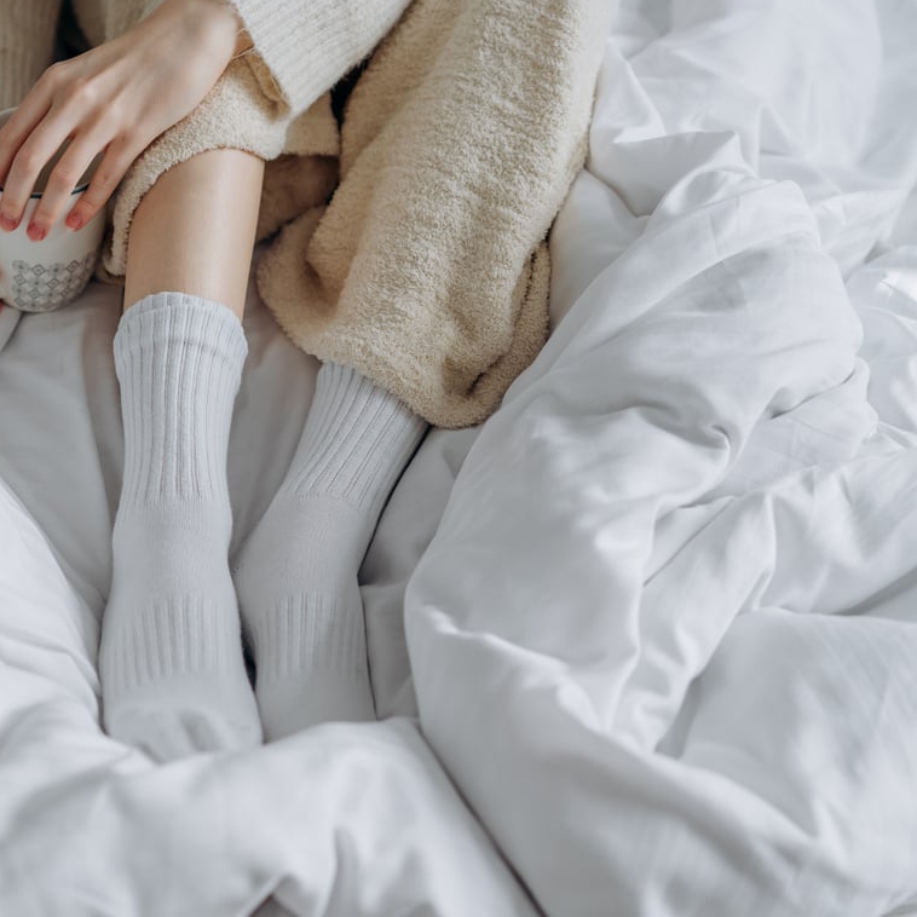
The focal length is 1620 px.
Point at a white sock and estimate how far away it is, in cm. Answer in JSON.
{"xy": [173, 536], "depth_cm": 87.0}
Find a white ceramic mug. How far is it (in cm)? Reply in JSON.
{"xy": [16, 248], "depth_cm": 95.9}
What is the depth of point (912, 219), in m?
1.062
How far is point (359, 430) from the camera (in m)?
0.935
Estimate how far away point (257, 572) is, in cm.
89.6
